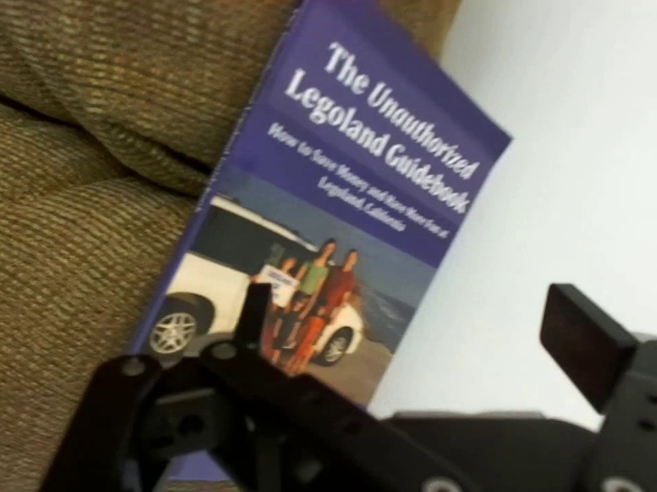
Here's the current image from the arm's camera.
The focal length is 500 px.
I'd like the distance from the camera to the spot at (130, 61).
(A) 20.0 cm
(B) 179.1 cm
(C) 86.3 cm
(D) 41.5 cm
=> A
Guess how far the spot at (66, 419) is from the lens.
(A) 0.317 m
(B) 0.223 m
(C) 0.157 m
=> B
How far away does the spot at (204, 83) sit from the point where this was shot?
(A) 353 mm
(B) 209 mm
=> B
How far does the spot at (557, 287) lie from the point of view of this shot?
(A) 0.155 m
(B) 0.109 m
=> A
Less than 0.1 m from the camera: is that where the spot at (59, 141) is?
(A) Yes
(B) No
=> B
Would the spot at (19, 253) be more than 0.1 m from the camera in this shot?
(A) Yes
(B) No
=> A
